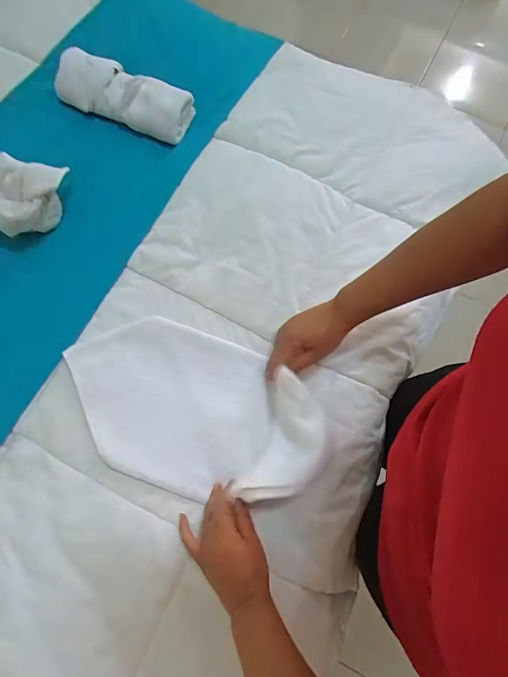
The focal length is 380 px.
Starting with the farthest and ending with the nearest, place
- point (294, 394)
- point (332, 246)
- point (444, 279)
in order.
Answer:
1. point (332, 246)
2. point (294, 394)
3. point (444, 279)

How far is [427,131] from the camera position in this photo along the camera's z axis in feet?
2.152

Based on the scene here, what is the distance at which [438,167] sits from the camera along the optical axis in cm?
64.4

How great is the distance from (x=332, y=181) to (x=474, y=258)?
0.316 m

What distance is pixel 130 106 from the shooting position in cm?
63.3

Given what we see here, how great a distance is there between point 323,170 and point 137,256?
337mm

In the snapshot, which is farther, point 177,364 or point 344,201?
point 344,201

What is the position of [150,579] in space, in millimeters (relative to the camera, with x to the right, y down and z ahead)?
(-128, 296, 471)

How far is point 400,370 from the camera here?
567 millimetres

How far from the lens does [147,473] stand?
505 mm

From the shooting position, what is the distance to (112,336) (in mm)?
537

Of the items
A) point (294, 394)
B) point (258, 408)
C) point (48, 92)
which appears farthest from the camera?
point (48, 92)

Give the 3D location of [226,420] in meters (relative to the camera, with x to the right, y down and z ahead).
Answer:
(-0.039, 0.114, 0.533)

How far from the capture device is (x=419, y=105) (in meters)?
0.672

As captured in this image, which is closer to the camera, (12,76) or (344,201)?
(344,201)

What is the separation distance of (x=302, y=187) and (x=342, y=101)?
17.8 centimetres

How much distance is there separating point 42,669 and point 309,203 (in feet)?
2.284

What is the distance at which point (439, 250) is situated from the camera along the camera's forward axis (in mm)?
404

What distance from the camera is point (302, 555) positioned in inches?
19.35

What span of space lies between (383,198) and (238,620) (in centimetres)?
61.6

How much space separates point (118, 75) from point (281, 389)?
1.874 ft

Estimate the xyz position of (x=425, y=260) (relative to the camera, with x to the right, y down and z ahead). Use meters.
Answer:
(0.187, -0.085, 0.419)

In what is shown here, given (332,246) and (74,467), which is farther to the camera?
(332,246)
